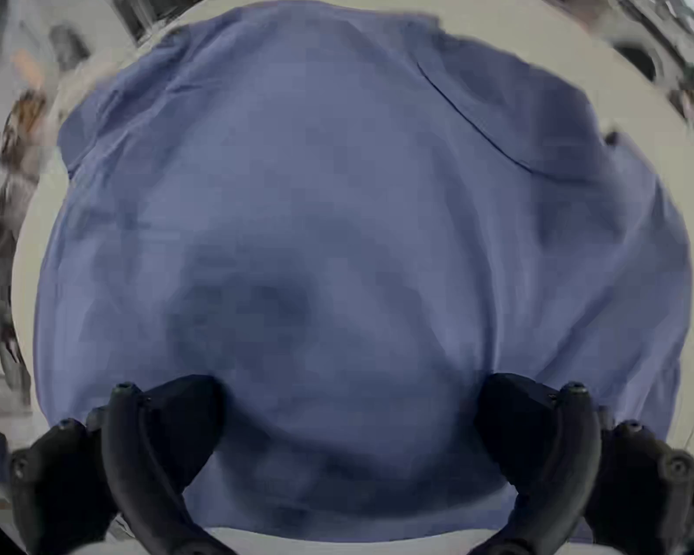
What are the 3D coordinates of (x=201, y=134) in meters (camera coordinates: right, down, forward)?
(-0.089, -0.085, 0.117)

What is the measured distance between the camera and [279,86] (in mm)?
118

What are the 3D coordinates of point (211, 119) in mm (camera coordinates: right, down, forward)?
(-84, -95, 117)

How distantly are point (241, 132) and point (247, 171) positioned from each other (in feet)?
0.088

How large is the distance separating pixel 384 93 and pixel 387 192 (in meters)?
0.066

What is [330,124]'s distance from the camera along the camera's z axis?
117 mm

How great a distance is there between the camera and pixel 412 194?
116 mm

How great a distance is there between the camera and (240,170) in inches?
4.60

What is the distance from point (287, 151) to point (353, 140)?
1.39 inches

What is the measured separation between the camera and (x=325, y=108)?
0.384 ft

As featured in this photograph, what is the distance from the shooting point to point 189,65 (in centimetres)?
10.6

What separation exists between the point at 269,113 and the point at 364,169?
0.217 ft

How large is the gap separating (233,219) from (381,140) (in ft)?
0.286

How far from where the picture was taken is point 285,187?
4.60 inches

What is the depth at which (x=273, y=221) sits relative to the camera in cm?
11.7

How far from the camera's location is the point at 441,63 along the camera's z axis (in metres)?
0.116

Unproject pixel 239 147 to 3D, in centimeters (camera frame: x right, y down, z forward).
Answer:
(-6.0, -7.1, 11.7)

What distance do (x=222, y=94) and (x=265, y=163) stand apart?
0.068 meters
